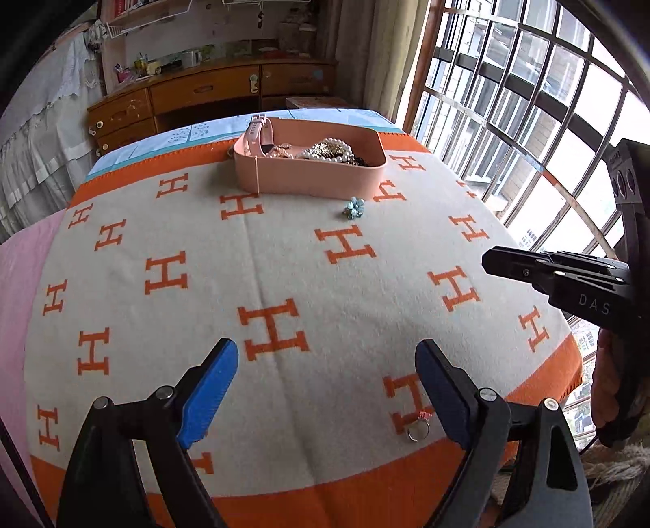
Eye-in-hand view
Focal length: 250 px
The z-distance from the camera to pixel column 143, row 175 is 28.6 centimetres.
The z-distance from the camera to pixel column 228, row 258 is 21.4 centimetres.
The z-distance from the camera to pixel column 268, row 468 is 12.3 centimetres.
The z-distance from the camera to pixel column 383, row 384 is 16.4 centimetres.
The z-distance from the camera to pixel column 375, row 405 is 15.5 centimetres.
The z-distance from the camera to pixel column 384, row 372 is 16.9 centimetres.
